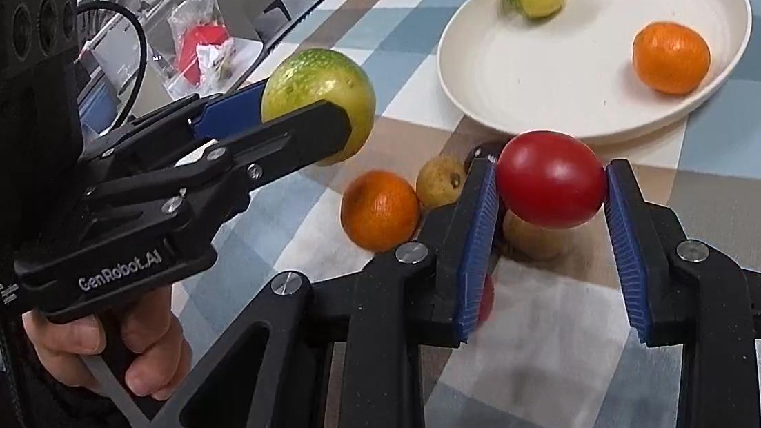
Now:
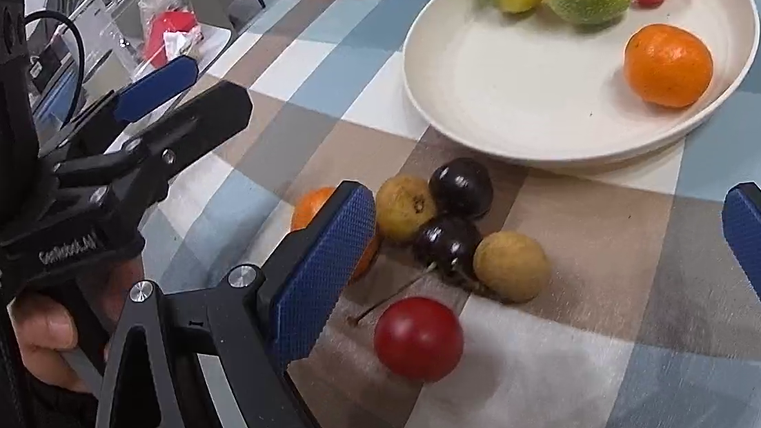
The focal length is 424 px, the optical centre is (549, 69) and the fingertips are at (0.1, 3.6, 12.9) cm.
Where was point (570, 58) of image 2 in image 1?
[586, 53]
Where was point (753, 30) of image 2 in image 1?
[746, 24]
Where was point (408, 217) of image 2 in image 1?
[446, 191]
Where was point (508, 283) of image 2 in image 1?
[531, 245]
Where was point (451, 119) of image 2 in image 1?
[483, 110]
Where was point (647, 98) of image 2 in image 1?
[652, 85]
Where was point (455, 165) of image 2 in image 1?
[486, 146]
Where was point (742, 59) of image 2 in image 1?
[735, 49]
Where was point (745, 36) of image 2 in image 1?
[739, 30]
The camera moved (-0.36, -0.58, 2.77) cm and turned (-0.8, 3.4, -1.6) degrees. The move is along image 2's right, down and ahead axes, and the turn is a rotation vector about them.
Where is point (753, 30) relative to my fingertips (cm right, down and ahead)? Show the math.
In image 1: (746, 24)
Lens distortion: noticeable, but triangulation still works here
With the camera's turn undone = (746, 24) rotated by (0.8, -3.4, 1.6) degrees = (718, 24)
Shift in x = 718 - 753 = -35 px
Pixels from centre = 718 - 549 = 169 px
Depth = (focal length * move right - pixels from centre * move ahead) / shift = (424 * (-0.36) - 169 * 2.77) / (-35) = (-152.64 - 468.13) / (-35) = -620.77 / (-35) = 17.7 cm
Right of the camera: about 9.3 cm
Down from the camera: about -1.8 cm
From the fingertips = (right, down, depth) - fingertips = (9.3, -1.8, 17.7) - (0.1, 3.6, 12.9) = (9.2, -5.4, 4.8) cm
Between the fingers? no
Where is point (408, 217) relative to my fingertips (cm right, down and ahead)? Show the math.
In image 1: (446, 191)
Lens distortion: too large to triangulate
Depth: about 14.4 cm
Right of the camera: about -5.2 cm
Down from the camera: about 5.5 cm
From the fingertips = (right, down, depth) - fingertips = (-5.2, 5.5, 14.4) - (0.1, 3.6, 12.9) = (-5.3, 1.9, 1.5) cm
Between the fingers? no
